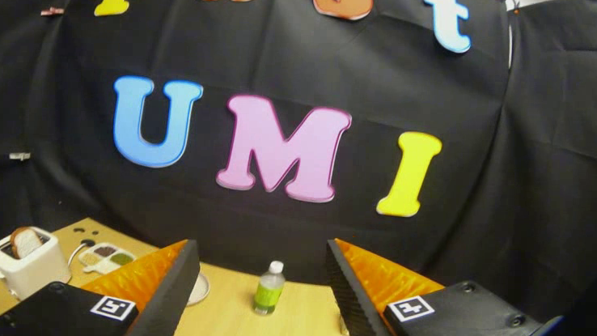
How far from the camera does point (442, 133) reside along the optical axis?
0.748 m

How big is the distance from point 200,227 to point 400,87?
80.0 centimetres

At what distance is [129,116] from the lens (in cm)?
72.5

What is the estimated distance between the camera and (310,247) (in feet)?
2.649

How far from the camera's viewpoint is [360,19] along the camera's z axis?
2.260 feet

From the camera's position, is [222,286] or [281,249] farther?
[281,249]

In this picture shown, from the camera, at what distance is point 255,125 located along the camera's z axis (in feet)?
2.391

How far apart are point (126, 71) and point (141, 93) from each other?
0.406ft

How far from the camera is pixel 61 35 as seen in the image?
2.150 ft

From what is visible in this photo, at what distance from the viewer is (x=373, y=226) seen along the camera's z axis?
0.799 metres

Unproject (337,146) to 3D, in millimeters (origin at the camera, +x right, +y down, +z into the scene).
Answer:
(112, -67, 747)

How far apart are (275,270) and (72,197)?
0.934 metres

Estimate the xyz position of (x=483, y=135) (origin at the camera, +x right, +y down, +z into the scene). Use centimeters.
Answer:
(64.8, -10.2, 75.4)

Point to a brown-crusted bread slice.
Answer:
[24, 241]

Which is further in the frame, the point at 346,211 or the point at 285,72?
the point at 346,211

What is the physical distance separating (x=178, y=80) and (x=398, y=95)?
2.200 feet

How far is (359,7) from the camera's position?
0.686m

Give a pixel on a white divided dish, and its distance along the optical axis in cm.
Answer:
(106,256), 62.6 cm
